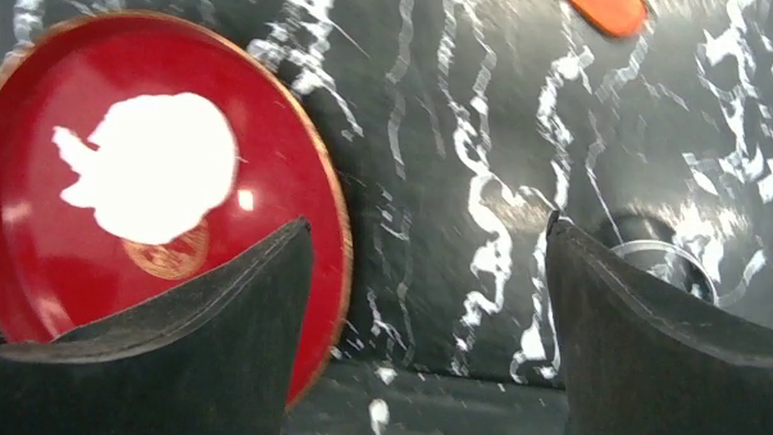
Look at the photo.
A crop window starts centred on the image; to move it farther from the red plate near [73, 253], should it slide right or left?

right

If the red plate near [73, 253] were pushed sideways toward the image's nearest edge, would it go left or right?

left

